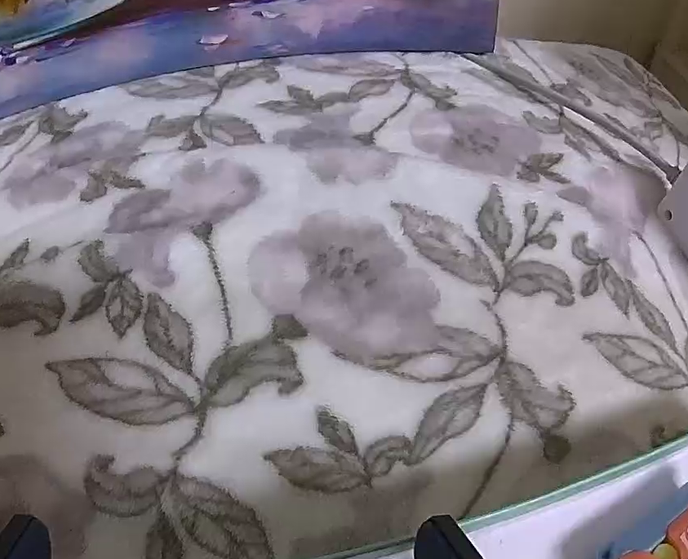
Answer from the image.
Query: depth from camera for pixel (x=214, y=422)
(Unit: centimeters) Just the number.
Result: 15.6
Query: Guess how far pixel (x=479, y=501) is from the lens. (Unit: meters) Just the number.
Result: 0.150
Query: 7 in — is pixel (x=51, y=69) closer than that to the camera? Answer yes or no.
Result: No.
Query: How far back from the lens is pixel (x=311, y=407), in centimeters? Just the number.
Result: 16.3
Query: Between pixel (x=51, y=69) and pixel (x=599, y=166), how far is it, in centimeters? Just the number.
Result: 31.8
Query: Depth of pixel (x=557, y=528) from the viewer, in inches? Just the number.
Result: 5.7
